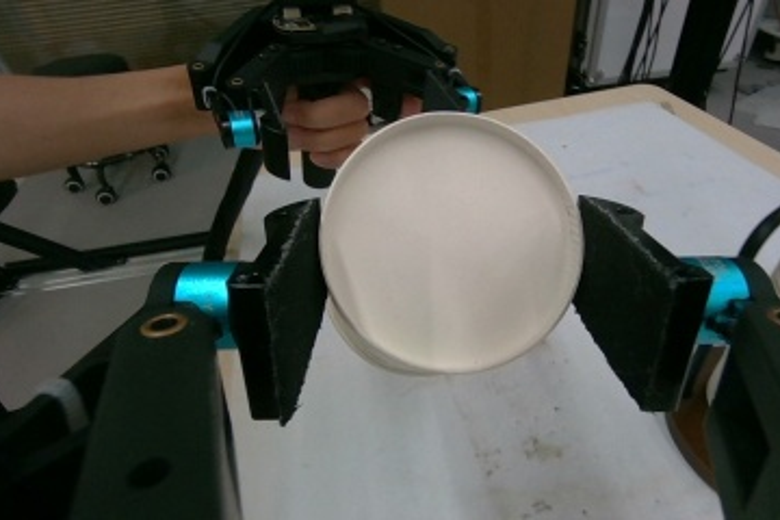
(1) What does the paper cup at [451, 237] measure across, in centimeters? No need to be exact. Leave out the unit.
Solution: 5
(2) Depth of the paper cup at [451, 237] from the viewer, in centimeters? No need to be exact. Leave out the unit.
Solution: 10
